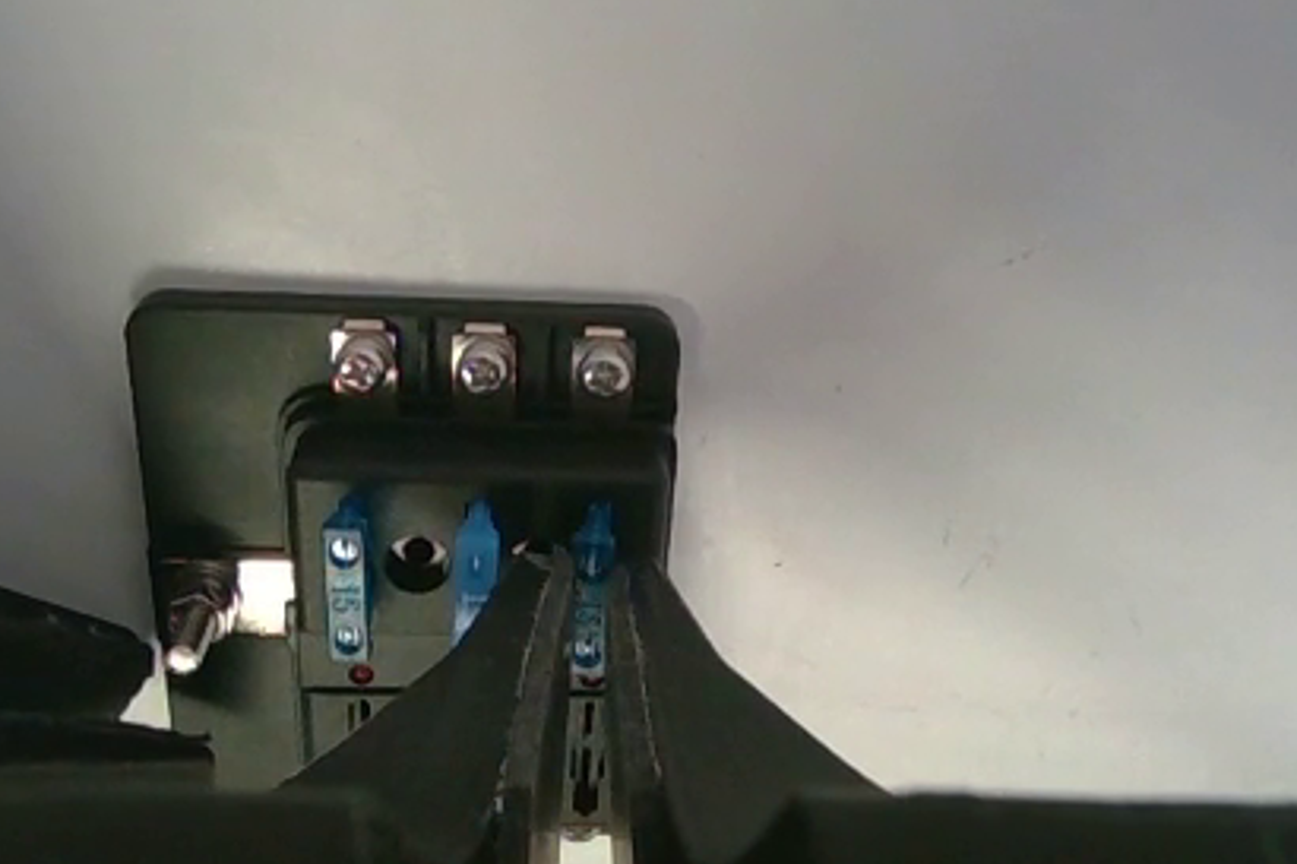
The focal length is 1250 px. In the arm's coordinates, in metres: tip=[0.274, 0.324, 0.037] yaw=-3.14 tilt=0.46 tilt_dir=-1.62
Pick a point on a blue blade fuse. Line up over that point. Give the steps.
Blue blade fuse: pixel (343, 536)
Going straight down, the gripper lands at: (564, 534)
Error right in the image ≈ -0.027 m
Error up in the image ≈ 0.002 m
Image right, in the arm's axes = (cos(yaw), sin(yaw)) = (cos(-3.14), sin(-3.14)) = (-1.000, -0.002)
Image up, in the arm's axes = (-sin(yaw), cos(yaw)) = (0.002, -1.000)
Move = error right × image right + error up × image up = -0.027 × (-1.000, -0.002) + 0.002 × (0.002, -1.000) = (0.027, -0.002) m
Target = tip + move = (0.274, 0.324) + (0.027, -0.002) = (0.301, 0.322) m
Distance to move = √(0.027² + (-0.002)²) = 0.027 m
Lined up already (within 0.02 m)? 0.027 ≥ 0.02, so no
